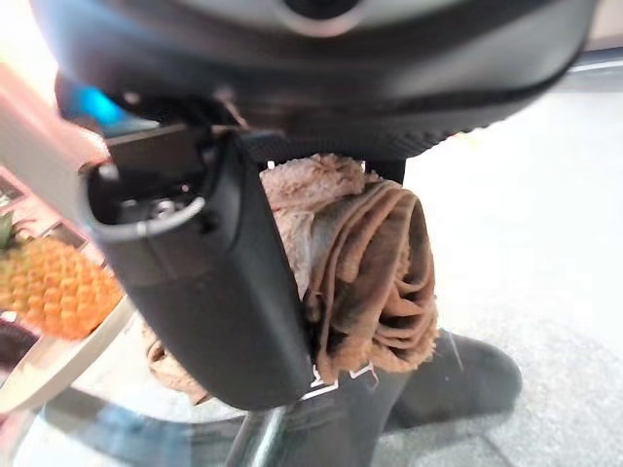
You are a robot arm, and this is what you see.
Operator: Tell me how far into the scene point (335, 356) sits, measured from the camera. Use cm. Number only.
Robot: 8.4
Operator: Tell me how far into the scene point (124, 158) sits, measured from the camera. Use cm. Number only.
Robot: 5.2
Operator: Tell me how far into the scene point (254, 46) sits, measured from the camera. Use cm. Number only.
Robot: 4.9
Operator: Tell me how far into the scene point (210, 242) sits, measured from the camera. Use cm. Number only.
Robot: 6.2
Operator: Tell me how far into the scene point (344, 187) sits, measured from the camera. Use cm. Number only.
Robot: 8.7
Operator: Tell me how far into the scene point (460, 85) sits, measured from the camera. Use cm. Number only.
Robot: 5.7
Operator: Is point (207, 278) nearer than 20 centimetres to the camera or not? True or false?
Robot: True
